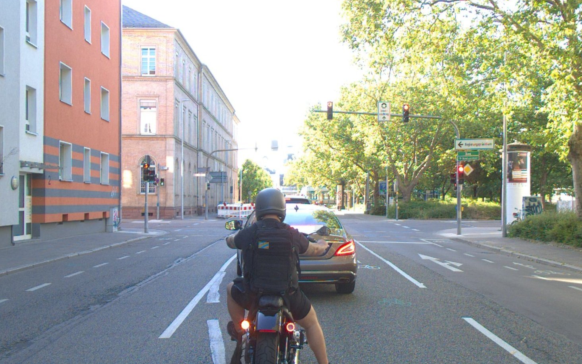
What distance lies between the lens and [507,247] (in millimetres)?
21415

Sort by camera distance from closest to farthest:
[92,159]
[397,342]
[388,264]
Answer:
[397,342], [388,264], [92,159]

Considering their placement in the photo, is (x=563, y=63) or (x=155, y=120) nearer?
(x=563, y=63)

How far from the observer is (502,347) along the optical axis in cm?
673

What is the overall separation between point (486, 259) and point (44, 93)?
15325 mm

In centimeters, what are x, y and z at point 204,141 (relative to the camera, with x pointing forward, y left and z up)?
(6360, 851, 377)

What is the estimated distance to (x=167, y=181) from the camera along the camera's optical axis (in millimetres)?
48336

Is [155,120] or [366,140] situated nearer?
[155,120]

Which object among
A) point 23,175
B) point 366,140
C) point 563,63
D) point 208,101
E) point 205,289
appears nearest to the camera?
point 205,289

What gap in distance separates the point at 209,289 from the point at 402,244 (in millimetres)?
12914

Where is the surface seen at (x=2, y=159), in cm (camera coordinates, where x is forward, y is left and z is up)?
(1885, 838, 61)

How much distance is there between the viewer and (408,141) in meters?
51.7

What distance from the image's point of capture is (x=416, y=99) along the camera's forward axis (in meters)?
49.4

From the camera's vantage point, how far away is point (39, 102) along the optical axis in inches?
855

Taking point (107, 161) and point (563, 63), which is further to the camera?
point (107, 161)

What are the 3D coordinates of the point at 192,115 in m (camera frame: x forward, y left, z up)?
(57.59, 8.76, 5.64)

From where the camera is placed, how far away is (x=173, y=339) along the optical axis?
7.16m

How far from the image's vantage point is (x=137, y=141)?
4842cm

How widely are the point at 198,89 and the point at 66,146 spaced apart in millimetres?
36764

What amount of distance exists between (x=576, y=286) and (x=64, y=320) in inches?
357

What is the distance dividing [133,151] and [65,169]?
948 inches

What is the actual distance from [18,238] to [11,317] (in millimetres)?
13065

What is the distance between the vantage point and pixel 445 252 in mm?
20044
